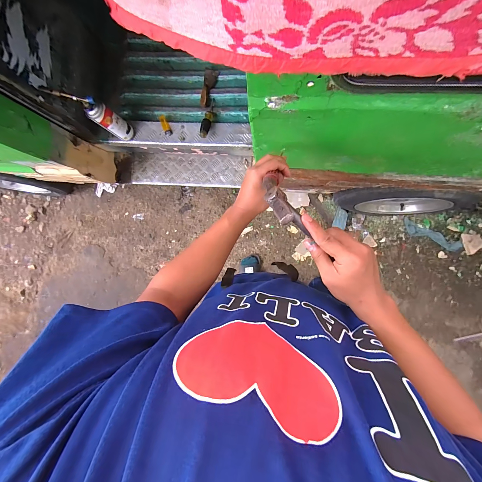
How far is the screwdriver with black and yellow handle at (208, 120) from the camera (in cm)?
90.5
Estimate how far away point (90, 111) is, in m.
0.781
